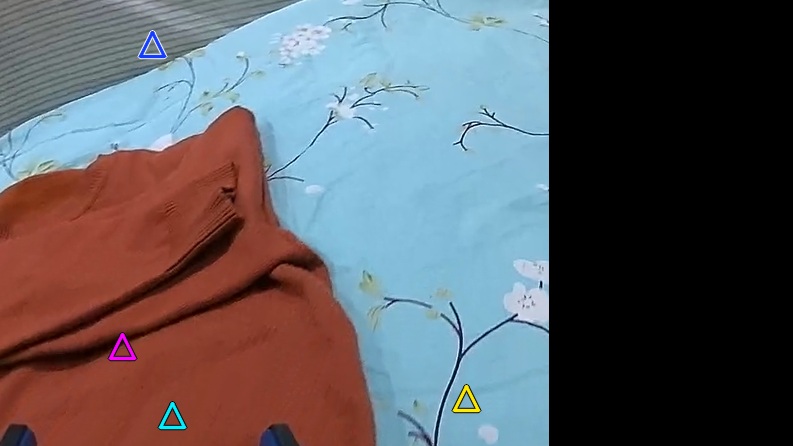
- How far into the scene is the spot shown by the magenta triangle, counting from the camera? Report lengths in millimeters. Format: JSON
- {"estimate_mm": 269}
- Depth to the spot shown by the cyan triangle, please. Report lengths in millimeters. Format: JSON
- {"estimate_mm": 219}
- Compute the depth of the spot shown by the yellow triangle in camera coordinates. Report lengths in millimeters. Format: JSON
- {"estimate_mm": 183}
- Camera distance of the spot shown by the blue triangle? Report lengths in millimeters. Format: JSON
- {"estimate_mm": 596}
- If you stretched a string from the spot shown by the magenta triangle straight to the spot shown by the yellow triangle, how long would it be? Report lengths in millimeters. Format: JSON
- {"estimate_mm": 204}
